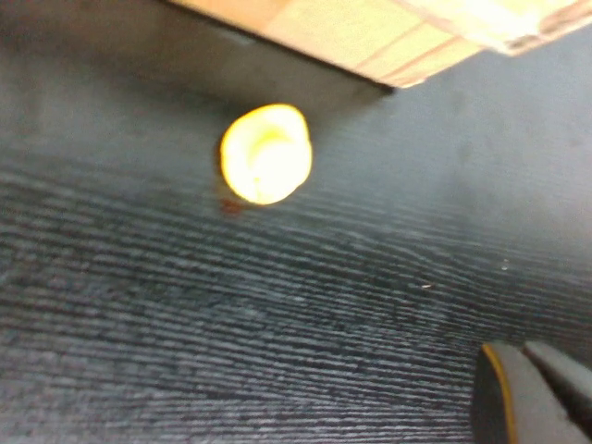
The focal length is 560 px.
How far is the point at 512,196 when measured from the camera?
39.0cm

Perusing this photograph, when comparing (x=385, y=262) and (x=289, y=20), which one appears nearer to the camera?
(x=289, y=20)

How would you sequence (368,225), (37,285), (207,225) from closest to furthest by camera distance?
(37,285) < (207,225) < (368,225)

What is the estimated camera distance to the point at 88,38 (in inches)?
10.85

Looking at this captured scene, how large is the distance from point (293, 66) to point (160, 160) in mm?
97

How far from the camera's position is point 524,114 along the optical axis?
39.8 cm

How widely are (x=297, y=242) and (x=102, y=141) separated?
0.380 feet

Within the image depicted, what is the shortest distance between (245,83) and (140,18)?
0.062m

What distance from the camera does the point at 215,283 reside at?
29.6cm

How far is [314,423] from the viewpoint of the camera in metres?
0.317

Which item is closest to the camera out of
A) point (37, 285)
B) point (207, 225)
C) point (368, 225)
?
point (37, 285)

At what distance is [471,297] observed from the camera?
1.216 ft

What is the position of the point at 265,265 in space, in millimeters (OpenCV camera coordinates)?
(-16, 17, 308)

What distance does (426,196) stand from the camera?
1.175 feet

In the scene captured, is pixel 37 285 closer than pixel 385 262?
Yes

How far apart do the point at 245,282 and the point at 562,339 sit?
9.73 inches

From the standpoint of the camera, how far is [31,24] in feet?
0.871

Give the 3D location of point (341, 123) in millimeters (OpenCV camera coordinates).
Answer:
(28, -66, 334)

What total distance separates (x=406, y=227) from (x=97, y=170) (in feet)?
0.604

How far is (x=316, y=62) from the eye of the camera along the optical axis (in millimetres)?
329

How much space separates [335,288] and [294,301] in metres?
0.027

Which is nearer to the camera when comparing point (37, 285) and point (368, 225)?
point (37, 285)

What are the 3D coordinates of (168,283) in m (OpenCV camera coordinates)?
(-0.064, 0.025, 0.285)
